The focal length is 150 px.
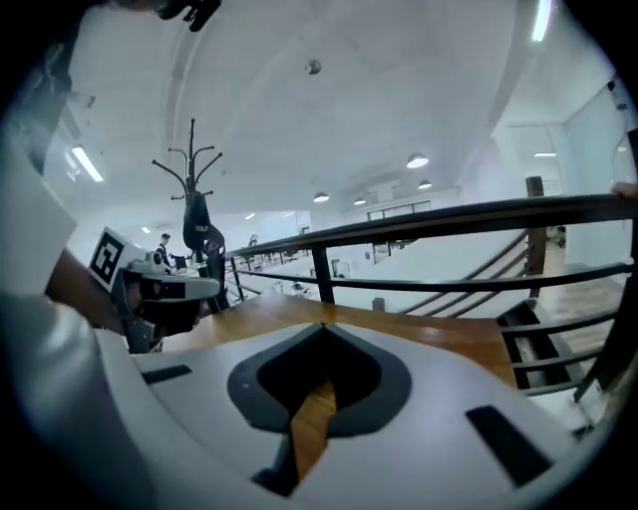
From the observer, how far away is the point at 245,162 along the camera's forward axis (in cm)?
378.2

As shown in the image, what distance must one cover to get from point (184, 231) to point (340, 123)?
3935mm

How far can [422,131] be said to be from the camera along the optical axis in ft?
9.960

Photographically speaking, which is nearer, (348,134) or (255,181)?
(348,134)

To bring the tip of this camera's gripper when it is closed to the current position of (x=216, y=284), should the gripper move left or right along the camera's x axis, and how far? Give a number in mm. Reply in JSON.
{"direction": "left", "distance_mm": 132}

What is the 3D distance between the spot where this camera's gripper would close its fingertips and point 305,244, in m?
0.619

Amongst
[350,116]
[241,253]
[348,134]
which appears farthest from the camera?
[348,134]

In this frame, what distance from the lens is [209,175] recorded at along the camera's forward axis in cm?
337.3

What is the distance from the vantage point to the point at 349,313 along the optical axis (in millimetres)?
481

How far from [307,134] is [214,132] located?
2173 mm

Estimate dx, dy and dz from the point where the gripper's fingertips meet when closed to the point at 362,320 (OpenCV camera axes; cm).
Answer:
(12.5, 15.4, 31.6)

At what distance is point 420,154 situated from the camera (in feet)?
8.927

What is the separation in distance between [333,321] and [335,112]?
12.703 ft

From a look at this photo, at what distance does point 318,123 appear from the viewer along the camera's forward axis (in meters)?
2.855

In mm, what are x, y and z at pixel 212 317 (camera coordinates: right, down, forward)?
(-529, 316, 595)

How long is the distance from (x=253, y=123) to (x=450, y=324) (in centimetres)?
405.0

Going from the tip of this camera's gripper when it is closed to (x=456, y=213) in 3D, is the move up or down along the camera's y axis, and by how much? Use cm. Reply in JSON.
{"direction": "up", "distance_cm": 15.5}

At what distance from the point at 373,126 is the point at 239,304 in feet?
14.690

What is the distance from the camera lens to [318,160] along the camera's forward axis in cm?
446.5

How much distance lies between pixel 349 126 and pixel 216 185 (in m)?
3.920

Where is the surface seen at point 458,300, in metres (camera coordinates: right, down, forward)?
(1.646, 0.596, 1.423)

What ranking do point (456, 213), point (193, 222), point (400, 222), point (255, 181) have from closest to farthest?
point (456, 213) → point (400, 222) → point (193, 222) → point (255, 181)

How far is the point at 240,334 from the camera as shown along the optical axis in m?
0.443

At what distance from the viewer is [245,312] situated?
625 millimetres

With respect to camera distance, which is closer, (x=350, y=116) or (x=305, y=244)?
(x=305, y=244)

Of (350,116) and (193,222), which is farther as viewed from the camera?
(350,116)

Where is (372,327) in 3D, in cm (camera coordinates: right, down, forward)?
(13.5, 20.8, 37.8)
